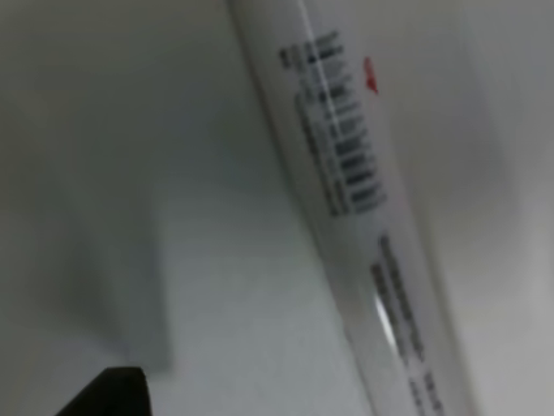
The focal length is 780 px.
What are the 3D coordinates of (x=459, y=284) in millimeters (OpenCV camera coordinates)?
(30, 13, 130)

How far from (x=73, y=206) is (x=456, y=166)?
0.060 m

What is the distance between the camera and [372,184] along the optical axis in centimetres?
10.6

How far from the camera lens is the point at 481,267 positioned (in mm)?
129

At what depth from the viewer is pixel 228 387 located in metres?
0.128

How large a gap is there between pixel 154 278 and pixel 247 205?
0.019m

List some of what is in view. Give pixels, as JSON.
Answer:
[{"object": "pen", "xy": [360, 217]}]

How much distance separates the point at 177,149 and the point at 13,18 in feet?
0.095

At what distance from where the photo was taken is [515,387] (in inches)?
5.34

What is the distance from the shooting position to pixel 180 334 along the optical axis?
12.5 centimetres

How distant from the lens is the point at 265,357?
0.418ft

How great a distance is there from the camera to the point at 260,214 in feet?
0.402

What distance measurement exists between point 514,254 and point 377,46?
4.1cm

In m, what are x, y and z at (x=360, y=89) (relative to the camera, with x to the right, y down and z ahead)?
(0.011, -0.015, 0.102)

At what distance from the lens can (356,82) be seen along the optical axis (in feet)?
0.334
